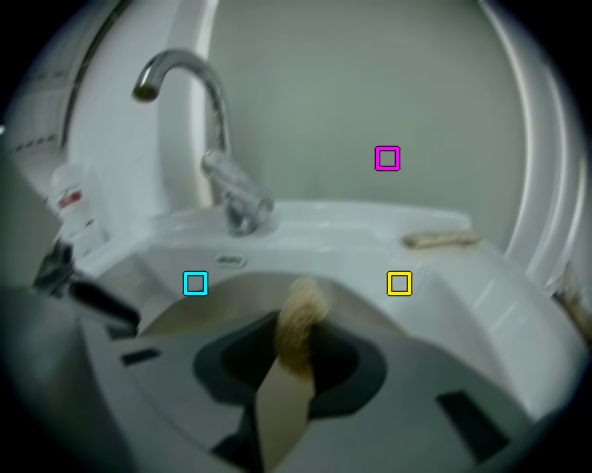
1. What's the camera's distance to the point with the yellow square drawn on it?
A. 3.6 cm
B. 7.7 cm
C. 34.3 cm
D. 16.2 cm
D
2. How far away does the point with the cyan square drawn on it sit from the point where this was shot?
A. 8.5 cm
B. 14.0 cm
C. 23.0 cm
C
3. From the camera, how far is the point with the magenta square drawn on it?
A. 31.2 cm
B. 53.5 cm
A
